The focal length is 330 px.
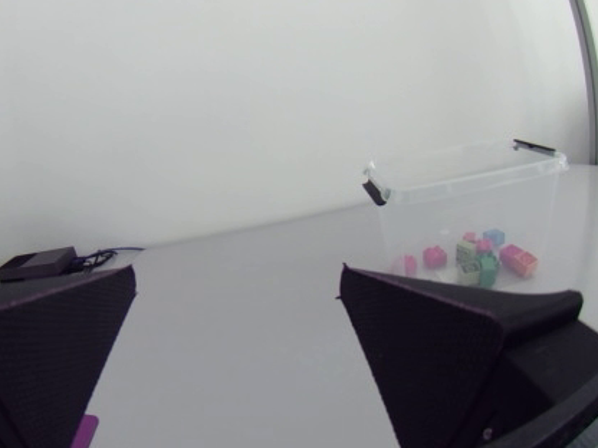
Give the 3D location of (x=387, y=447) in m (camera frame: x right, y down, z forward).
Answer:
(0.090, 0.202, 0.239)

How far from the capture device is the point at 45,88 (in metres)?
0.612

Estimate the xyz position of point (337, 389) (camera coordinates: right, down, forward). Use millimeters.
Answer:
(48, 179, 320)

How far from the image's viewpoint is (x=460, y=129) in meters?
0.848

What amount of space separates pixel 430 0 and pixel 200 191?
0.842 meters

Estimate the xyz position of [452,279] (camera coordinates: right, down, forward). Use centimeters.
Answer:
(20.7, 7.6, 40.0)

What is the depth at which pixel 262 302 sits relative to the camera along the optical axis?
1.664 feet

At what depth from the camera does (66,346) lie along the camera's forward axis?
0.185ft

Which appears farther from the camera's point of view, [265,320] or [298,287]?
[298,287]

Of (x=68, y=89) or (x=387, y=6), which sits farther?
(x=387, y=6)

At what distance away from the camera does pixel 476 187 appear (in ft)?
1.070

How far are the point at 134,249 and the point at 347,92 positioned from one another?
69.6 centimetres

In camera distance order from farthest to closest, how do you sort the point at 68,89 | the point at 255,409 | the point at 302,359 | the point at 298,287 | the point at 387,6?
the point at 387,6, the point at 68,89, the point at 298,287, the point at 302,359, the point at 255,409

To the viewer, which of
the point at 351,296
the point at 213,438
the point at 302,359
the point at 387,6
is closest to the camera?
the point at 351,296

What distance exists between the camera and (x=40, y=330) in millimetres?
48

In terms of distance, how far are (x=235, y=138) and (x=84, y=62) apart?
45.1cm

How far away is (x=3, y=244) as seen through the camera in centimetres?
72.1

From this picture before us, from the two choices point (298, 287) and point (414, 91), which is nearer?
point (298, 287)

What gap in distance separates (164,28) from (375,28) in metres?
0.538

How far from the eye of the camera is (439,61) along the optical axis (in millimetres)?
774

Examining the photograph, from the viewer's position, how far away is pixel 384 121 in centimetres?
80.2

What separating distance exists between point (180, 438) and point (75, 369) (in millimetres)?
288

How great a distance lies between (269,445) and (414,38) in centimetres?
92.0
